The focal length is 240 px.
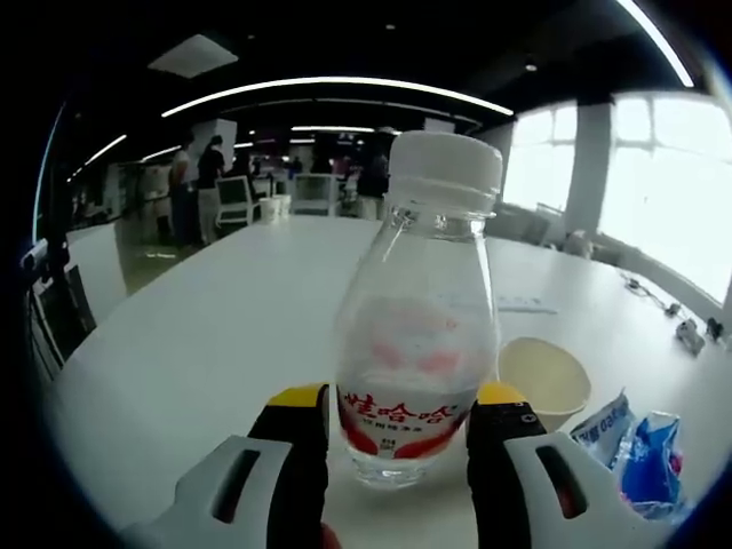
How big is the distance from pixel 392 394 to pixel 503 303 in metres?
0.363

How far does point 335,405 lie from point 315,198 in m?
2.541

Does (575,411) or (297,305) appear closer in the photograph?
(575,411)

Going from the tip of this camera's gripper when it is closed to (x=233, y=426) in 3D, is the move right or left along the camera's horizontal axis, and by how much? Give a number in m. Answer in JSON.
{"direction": "left", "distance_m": 0.114}

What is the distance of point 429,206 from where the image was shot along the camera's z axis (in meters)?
0.061

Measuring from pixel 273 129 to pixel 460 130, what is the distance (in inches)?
169.48

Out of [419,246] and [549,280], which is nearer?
[419,246]

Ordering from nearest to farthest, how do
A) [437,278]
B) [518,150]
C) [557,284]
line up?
[437,278] → [557,284] → [518,150]

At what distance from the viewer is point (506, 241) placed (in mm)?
917

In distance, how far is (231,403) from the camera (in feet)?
0.485

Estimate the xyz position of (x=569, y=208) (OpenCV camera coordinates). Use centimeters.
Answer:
(221.9, -91.5, 231.3)

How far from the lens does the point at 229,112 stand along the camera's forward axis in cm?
349.0

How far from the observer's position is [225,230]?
224.8cm

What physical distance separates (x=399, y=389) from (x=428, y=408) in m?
0.013

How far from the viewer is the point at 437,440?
0.079 m

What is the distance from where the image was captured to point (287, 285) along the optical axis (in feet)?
1.139

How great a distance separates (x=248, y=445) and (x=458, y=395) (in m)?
0.070

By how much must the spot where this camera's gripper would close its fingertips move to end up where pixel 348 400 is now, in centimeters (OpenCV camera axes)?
(-1.2, -1.0, -4.9)

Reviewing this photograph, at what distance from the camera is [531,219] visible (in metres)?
1.310

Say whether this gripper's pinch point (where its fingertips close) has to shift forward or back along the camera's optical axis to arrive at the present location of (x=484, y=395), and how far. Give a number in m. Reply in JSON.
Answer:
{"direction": "back", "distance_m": 0.035}

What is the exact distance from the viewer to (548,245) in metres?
1.600

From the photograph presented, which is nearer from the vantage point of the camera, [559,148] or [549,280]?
[549,280]

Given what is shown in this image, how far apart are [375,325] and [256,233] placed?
65.0 centimetres

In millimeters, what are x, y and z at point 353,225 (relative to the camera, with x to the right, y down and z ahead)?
(-118, -186, 779)

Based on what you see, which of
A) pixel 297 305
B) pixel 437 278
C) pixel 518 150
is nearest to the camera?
pixel 437 278

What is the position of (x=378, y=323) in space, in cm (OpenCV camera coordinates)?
(-0.3, 1.1, 6.6)

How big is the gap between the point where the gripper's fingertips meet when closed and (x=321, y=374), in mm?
101
